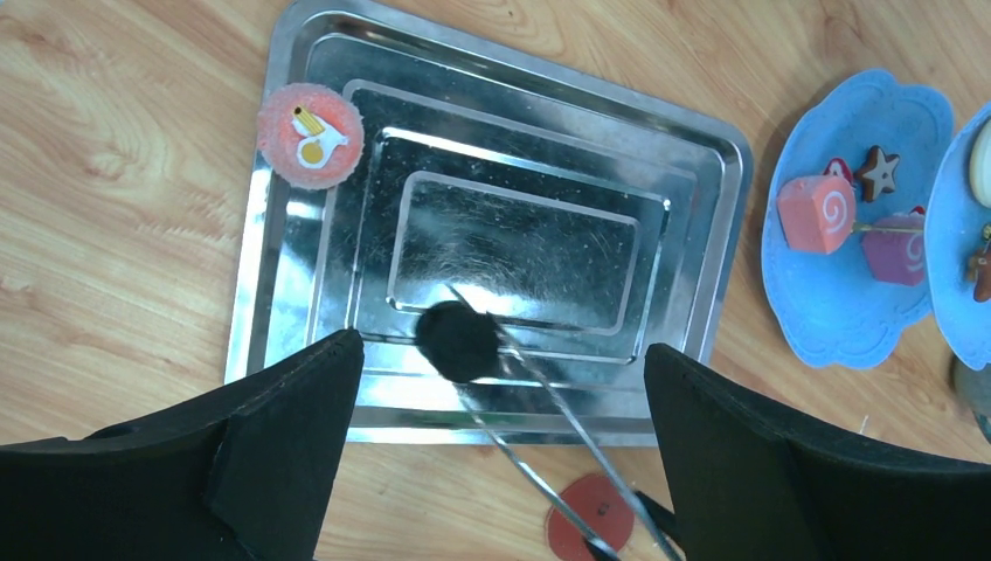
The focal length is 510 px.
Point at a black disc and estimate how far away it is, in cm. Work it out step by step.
Location: (456, 330)
Edges: (455, 300), (458, 382)
Size in the image = √((458 − 455)² + (382 − 300)²) = 82 px
Actual size ≈ 5.3 cm
Depth = focal length × actual size ÷ size in the image = 510 × 5.3 ÷ 82 = 33.0 cm
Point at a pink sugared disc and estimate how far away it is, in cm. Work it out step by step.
Location: (311, 96)
Edges: (310, 83), (310, 188)
Size in the image = 188 − 83 = 105 px
Actual size ≈ 5.3 cm
Depth = focal length × actual size ÷ size in the image = 510 × 5.3 ÷ 105 = 25.7 cm
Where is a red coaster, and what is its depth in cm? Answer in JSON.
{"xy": [589, 496], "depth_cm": 40.5}
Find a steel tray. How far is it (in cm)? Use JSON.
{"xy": [545, 189], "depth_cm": 34.7}
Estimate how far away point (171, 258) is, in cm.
27.4
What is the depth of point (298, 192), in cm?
29.1
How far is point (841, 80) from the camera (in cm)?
42.7
